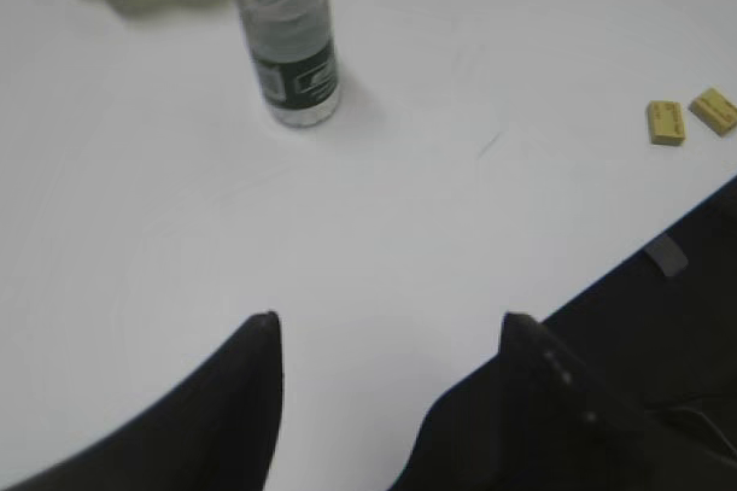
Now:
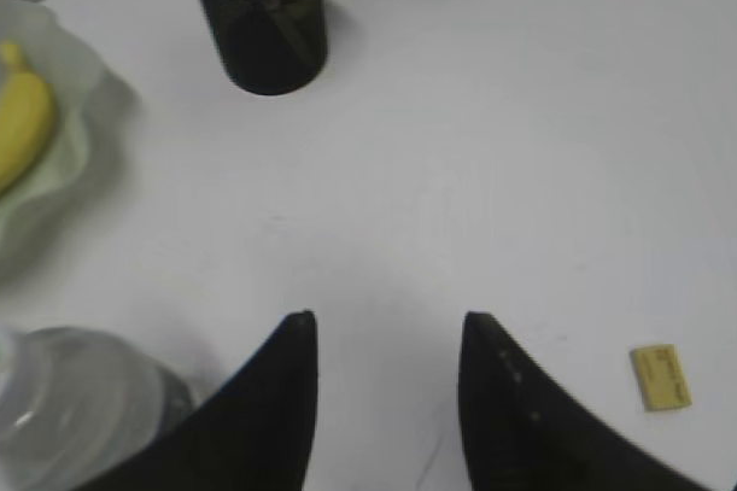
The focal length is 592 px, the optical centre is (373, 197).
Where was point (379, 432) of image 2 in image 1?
[445, 125]
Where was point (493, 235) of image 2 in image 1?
[550, 29]
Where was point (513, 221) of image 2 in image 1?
[567, 22]
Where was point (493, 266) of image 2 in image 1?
[546, 46]
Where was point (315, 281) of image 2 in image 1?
[414, 37]
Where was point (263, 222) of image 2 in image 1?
out of view
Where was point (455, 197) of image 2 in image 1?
[526, 2]
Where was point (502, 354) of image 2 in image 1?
on the gripper
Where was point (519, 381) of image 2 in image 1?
on the gripper
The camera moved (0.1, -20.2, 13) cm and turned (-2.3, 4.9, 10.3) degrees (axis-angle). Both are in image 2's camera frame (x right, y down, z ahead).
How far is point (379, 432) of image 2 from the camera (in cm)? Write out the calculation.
In image 1: (445, 125)
Lens distortion: small
Corrected for the turn = (445, 125) rotated by (2.3, -4.9, -10.3) degrees = (378, 94)
Parallax in y = 94 − 432 = -338 px
Pixels from centre = 94 − 197 = -103 px
Depth = (focal length × move down − pixels from centre × move ahead) / parallax = (592 × (-20.2) − (-103) × 13) / (-338) = (-11958.4 − (-1339)) / (-338) = -10619.4 / (-338) = 31.4 cm
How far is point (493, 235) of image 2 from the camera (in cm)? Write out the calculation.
In image 1: (550, 29)
Lens distortion: small
Corrected for the turn = (550, 29) rotated by (2.3, -4.9, -10.3) degrees = (464, -18)
Parallax in y = -18 − 235 = -253 px
Pixels from centre = -18 − 197 = -215 px
Depth = (focal length × move down − pixels from centre × move ahead) / parallax = (592 × (-20.2) − (-215) × 13) / (-253) = (-11958.4 − (-2795)) / (-253) = -9163.4 / (-253) = 36.2 cm
